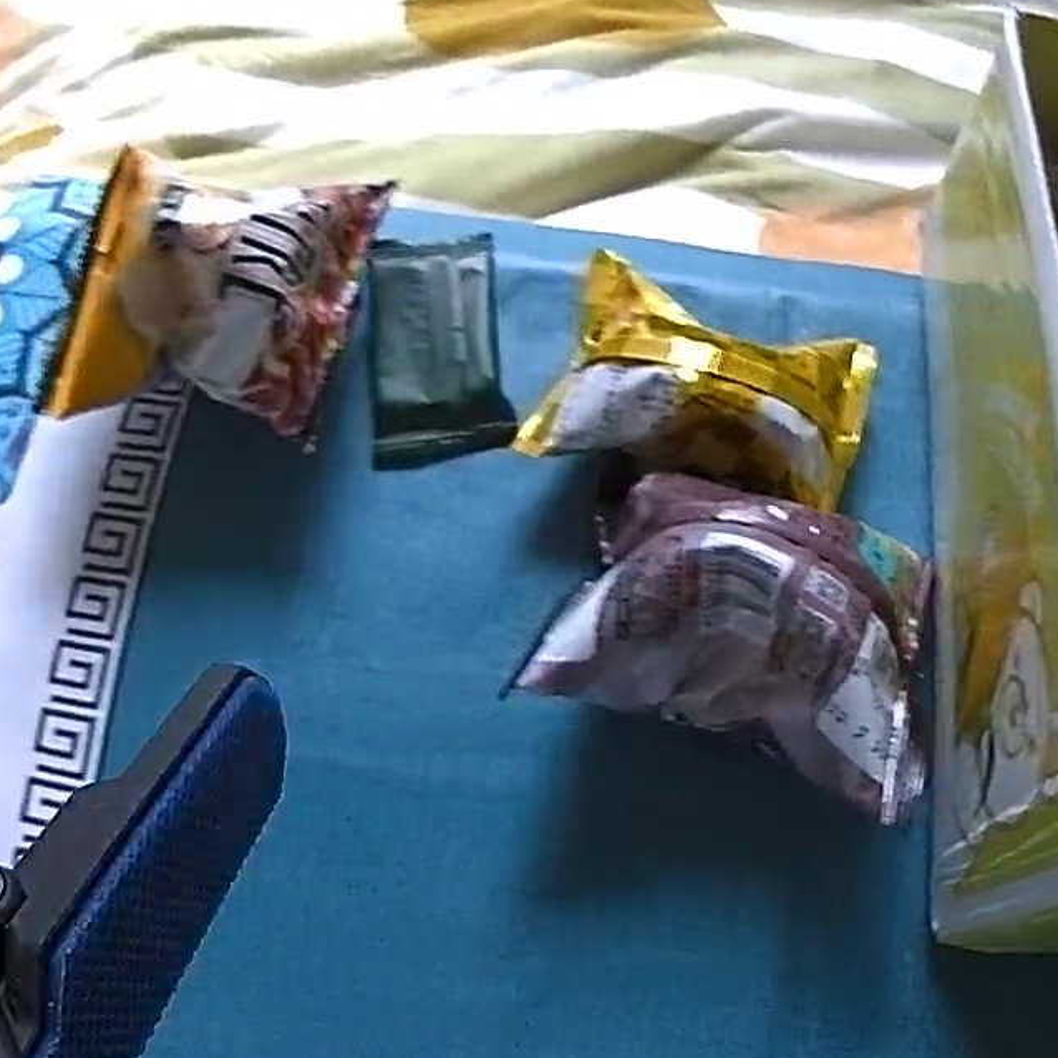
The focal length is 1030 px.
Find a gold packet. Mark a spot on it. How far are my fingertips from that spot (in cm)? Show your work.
Where the fingertips would meet: at (682, 666), depth ≈ 13.1 cm
Gold packet: at (712, 397), depth ≈ 32.8 cm
Ahead = object depth - fingertip depth = 32.8 - 13.1 = 19.7 cm
Right of the fingertips ≈ 0.9 cm
Down from the fingertips ≈ -3.5 cm
Distance = sqrt(ahead^2 + right^2 + down^2) = sqrt(19.7^2 + 0.9^2 + (-3.5)^2) = 20.0 cm
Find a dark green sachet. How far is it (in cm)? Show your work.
Pixel: (438, 347)
Edge pixels: (366, 357), (499, 348)
Size in pixels = sqrt((499 - 366)^2 + (357 - 348)^2) = 133 px
Physical size ≈ 5.0 cm
Depth = focal length * physical size / size in pixels = 1030 * 5.0 / 133 = 38.7 cm
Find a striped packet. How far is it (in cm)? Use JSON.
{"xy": [239, 314], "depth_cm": 30.3}
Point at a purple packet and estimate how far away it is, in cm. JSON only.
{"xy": [753, 645], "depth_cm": 27.6}
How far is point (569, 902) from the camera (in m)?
0.277
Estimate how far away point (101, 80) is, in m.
0.673
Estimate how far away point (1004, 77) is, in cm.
32.6
